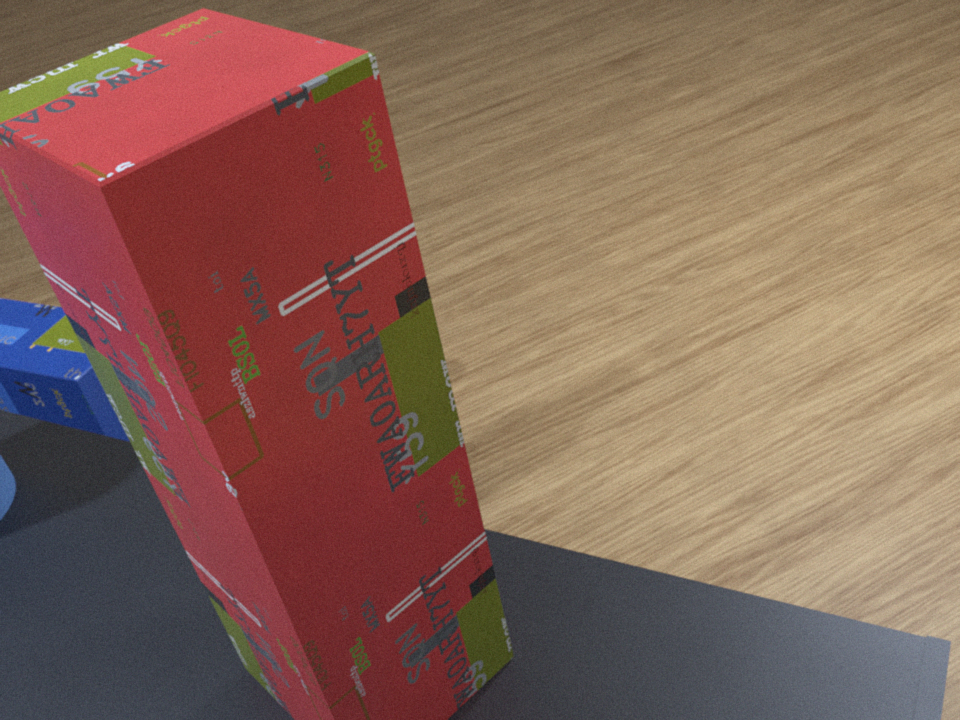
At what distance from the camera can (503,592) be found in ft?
1.24

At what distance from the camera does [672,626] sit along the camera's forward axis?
35.4 centimetres

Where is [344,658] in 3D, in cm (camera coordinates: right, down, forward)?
(-3.9, 8.6, 28.9)

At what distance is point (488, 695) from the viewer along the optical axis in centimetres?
34.4

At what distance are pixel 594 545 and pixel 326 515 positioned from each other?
0.46 m

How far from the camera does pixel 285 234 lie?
22.1 centimetres

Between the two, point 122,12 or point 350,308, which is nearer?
point 350,308

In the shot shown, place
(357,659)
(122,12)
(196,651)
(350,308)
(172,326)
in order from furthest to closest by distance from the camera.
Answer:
(122,12), (196,651), (357,659), (350,308), (172,326)

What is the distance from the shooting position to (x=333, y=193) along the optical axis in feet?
0.74

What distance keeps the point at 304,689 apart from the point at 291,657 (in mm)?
18

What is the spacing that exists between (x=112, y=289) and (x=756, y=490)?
0.57 m

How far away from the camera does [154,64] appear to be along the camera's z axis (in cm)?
23.6

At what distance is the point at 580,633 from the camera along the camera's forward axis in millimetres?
358

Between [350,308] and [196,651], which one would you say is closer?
[350,308]

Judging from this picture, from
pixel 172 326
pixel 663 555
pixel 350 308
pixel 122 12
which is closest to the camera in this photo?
pixel 172 326

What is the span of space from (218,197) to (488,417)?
2.030ft

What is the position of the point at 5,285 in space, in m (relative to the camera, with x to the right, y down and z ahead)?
(-0.536, -0.084, 1.128)

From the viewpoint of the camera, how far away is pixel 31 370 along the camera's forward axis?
600 millimetres

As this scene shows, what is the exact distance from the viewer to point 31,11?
6.656 ft

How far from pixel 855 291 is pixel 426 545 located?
67.8 centimetres

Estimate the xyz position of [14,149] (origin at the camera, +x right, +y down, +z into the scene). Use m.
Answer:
(-0.102, -0.046, 0.218)

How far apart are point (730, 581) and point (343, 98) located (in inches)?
20.24

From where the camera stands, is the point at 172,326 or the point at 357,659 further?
the point at 357,659
